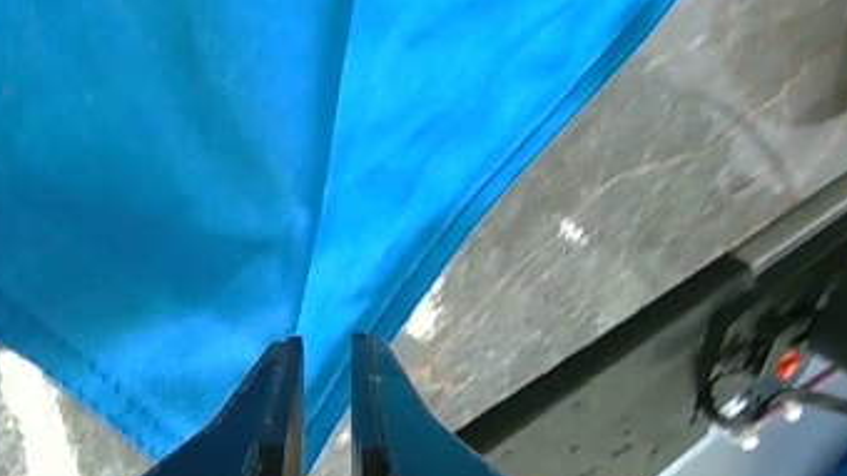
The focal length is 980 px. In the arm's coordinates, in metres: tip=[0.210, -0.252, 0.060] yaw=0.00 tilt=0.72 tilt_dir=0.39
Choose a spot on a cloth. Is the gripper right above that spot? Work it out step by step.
Cloth: at (135, 3)
Going straight down, the gripper lands at: (150, 211)
Error right in the picture ≈ 0.002 m
Error up in the picture ≈ 0.041 m
Picture right, in the arm's axes = (cos(yaw), sin(yaw)) = (cos(0.00), sin(0.00)) = (1.000, 0.000)
Picture up, in the arm's axes = (-sin(yaw), cos(yaw)) = (0.000, 1.000)
Move = error right × picture right + error up × picture up = 0.002 × (1.000, 0.000) + 0.041 × (0.000, 1.000) = (0.002, 0.041) m
Goal = tip + move = (0.210, -0.252) + (0.002, 0.041) = (0.212, -0.211) m
Length of the move = √(0.002² + 0.041²) = 0.041 m
Lined up (within 0.02 m)? 0.041 ≥ 0.02, so no
